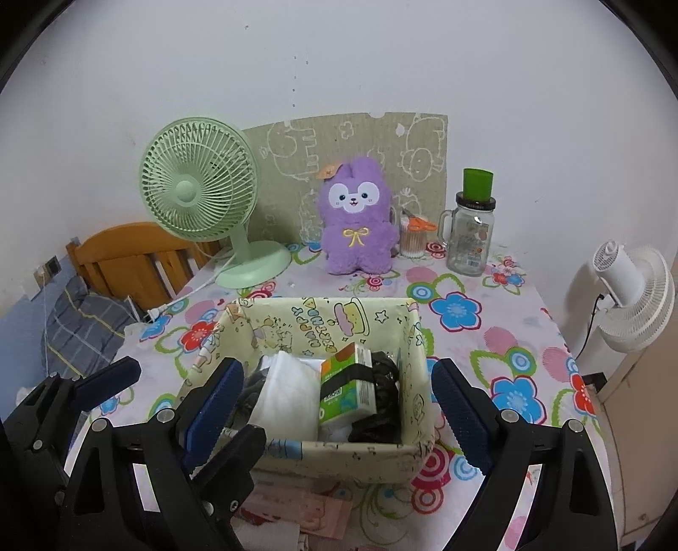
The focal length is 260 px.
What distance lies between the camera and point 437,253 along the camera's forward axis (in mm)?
504

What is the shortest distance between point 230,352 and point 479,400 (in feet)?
0.776

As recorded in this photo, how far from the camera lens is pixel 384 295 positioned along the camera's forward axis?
0.415 meters

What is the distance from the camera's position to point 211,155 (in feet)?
0.992

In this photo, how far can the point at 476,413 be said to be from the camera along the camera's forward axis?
0.071 m

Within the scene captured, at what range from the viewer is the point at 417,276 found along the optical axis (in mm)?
446

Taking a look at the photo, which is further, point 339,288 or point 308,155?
point 308,155

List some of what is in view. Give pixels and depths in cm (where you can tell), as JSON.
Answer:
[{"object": "purple plush bunny", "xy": [356, 224], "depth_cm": 43.3}, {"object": "green tissue pack", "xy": [348, 386], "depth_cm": 21.6}, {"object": "fabric storage box", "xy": [339, 454], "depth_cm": 13.6}, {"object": "green desk fan", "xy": [198, 195], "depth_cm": 32.9}, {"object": "glass mug jar", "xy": [470, 237]}, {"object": "white folded cloth", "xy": [288, 394], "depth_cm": 21.8}]

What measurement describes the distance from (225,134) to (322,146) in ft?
0.751

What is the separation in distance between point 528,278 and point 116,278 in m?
1.280

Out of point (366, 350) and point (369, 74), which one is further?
point (369, 74)

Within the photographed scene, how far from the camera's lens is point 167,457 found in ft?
0.164

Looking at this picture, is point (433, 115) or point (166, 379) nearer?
point (166, 379)

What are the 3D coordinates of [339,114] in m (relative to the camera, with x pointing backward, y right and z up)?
(-0.427, 0.004, 0.343)

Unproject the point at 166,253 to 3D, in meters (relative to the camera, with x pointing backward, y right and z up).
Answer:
(-0.651, -0.507, 0.110)

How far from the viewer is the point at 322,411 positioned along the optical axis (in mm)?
223

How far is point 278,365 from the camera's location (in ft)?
0.756

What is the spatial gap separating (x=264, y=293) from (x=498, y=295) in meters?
0.408
